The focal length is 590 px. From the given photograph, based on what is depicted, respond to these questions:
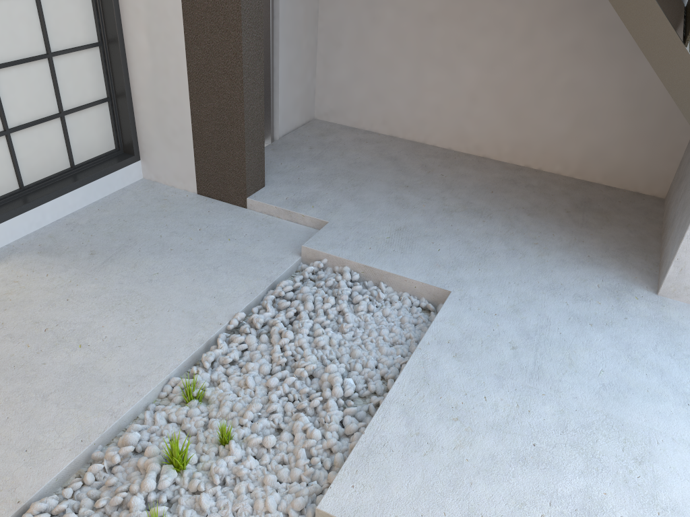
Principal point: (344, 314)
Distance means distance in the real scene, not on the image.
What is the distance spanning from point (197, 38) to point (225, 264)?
1.04 metres

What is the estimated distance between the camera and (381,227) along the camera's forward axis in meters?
2.87

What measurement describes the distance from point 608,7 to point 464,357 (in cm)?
218

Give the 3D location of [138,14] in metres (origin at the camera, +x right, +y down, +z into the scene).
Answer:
(-0.95, -1.39, 2.75)

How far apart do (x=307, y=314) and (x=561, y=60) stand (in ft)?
7.03

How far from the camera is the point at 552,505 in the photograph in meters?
1.62

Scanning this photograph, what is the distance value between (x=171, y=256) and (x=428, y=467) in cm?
154

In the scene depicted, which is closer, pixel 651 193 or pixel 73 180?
pixel 73 180

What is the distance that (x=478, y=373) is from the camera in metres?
2.05

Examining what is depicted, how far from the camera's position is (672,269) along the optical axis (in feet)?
8.08

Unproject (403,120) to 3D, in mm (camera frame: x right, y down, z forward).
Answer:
(380, -1251, 3834)

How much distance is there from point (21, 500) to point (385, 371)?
118 centimetres

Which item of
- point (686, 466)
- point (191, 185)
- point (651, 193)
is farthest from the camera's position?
point (651, 193)

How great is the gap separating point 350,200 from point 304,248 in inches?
21.6

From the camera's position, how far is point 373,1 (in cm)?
354

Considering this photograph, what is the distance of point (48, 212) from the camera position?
2.77 meters

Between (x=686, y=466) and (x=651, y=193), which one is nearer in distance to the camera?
(x=686, y=466)

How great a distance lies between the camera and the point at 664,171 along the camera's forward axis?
3328 millimetres

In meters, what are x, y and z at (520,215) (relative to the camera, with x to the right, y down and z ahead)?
(0.91, -0.51, 3.08)

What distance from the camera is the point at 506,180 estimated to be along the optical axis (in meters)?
3.45

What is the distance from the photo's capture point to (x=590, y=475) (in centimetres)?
172

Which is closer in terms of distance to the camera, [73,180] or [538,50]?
[73,180]

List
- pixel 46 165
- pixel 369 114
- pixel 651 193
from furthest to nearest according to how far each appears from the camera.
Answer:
pixel 369 114 > pixel 651 193 > pixel 46 165
